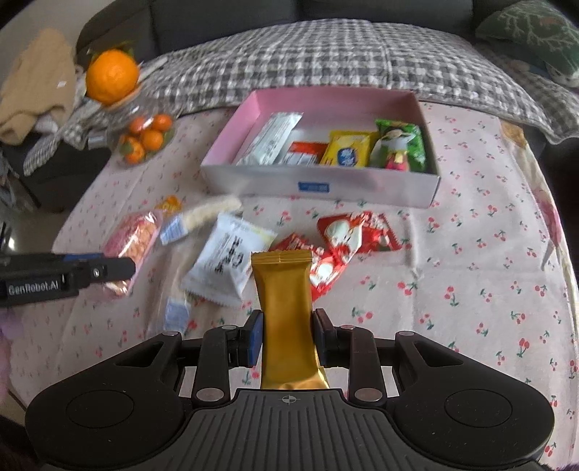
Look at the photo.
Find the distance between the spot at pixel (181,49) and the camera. 732 mm
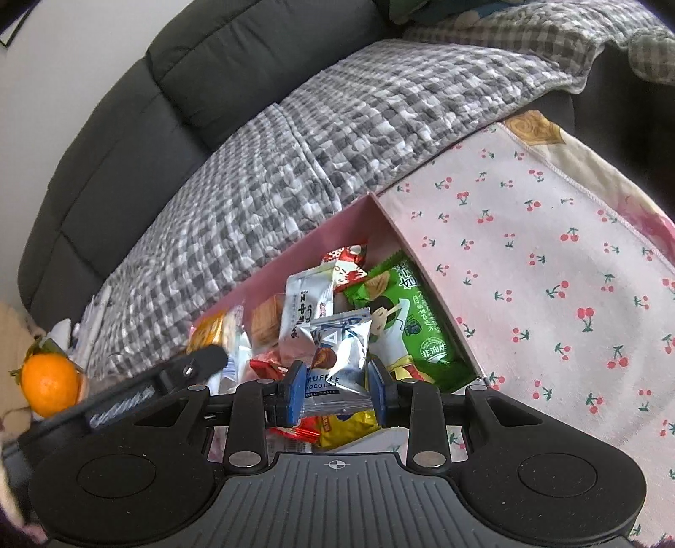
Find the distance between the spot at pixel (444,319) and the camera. 174 mm
